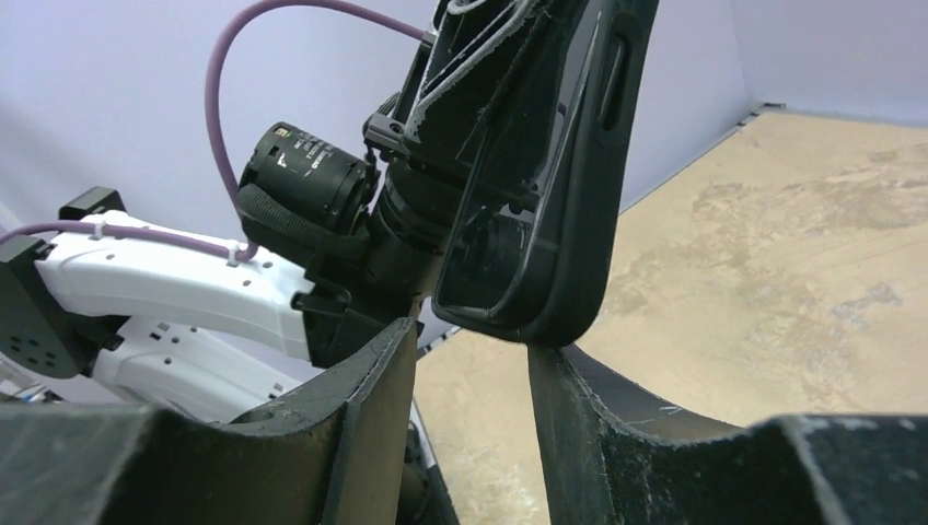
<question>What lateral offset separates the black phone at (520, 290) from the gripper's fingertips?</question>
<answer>right: 0.4 inches</answer>
